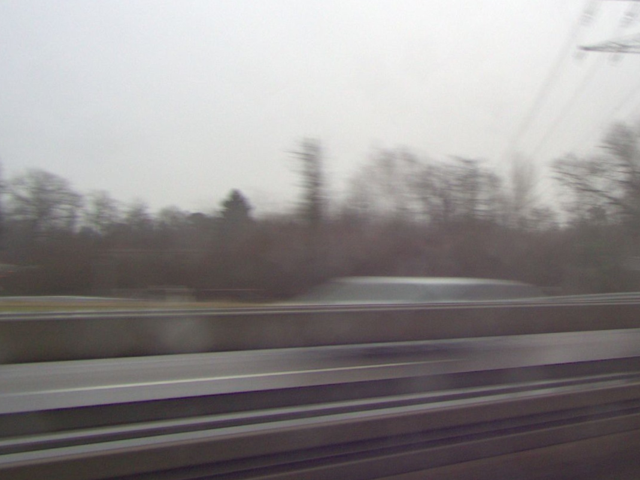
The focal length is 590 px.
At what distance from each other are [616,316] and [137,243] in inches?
2102

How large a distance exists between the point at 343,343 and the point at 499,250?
4442 centimetres

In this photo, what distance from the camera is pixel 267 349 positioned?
2.93 m

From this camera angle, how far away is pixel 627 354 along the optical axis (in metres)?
4.76

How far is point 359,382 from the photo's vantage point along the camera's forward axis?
3802 millimetres

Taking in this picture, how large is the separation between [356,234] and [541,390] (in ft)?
143

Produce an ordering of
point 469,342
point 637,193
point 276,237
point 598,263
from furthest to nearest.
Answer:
1. point 637,193
2. point 276,237
3. point 598,263
4. point 469,342

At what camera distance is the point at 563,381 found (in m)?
4.00

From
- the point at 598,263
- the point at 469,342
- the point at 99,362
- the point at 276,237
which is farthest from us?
the point at 276,237

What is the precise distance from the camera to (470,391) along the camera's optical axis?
374cm

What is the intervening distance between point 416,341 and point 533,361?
150 centimetres

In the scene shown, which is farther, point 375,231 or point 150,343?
point 375,231

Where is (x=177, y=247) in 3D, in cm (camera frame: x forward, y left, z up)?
(5579, 1258, -69)

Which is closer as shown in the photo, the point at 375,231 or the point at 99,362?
the point at 99,362

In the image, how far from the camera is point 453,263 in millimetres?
49102

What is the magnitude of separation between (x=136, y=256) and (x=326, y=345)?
5997 centimetres

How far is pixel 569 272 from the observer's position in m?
44.6

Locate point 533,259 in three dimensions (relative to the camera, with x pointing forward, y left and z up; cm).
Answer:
(4410, -1661, -143)

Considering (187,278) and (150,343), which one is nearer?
(150,343)

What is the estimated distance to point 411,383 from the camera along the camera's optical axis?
394 cm

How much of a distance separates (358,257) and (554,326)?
42.3m

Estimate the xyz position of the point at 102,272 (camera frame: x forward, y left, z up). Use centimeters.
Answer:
(4790, 1630, -237)

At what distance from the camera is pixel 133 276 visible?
183ft
